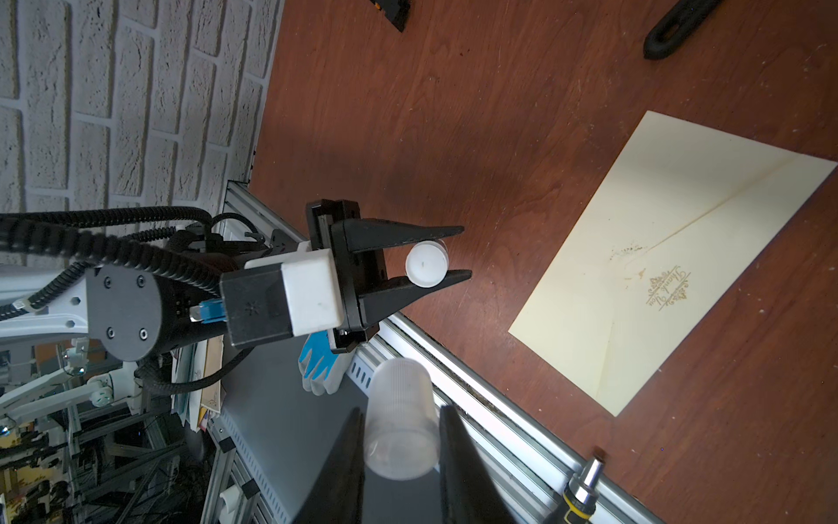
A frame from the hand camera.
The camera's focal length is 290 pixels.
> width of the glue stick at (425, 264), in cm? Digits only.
2.7
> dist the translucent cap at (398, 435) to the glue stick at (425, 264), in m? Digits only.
0.107
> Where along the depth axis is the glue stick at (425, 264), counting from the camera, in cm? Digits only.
18.0
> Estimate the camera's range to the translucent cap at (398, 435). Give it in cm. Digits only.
8.4
